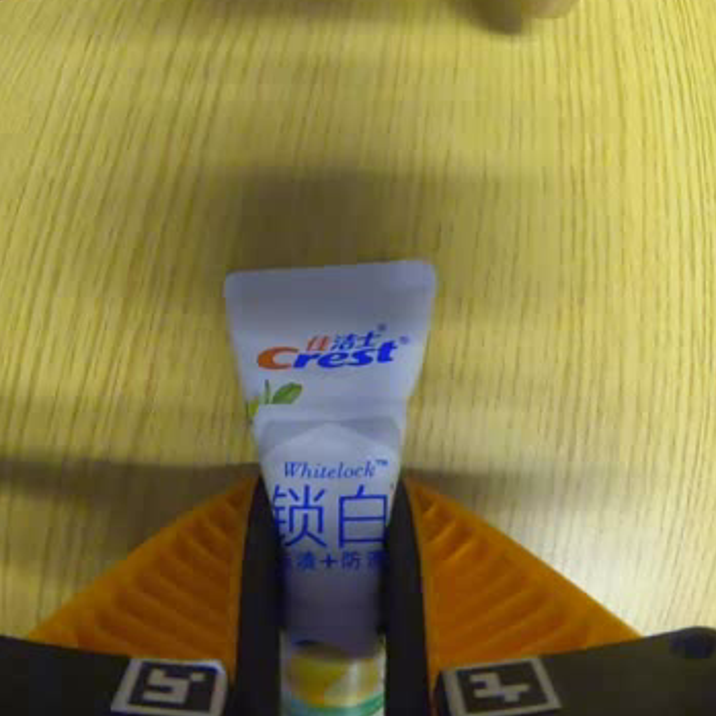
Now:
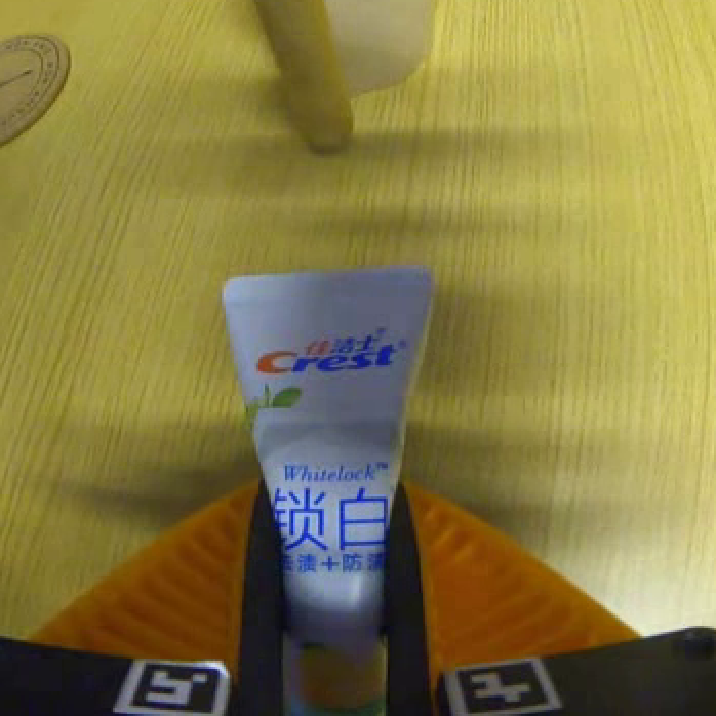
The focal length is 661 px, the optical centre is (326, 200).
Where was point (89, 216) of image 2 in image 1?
[150, 100]
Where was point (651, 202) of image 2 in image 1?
out of view
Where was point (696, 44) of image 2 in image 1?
out of view
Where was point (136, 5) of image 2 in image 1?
out of view
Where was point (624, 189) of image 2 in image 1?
out of view
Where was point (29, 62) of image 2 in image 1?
out of view
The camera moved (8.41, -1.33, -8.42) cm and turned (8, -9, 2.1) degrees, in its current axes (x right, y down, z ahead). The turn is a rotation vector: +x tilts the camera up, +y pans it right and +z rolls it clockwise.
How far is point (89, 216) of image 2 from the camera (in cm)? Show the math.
Same point in image 1: (150, 100)
Lens distortion: too large to triangulate
Depth by eye ≈ 28.4 cm
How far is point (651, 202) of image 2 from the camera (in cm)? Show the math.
Same point in image 1: out of view, so can't triangulate
Depth by eye ≈ 23.1 cm
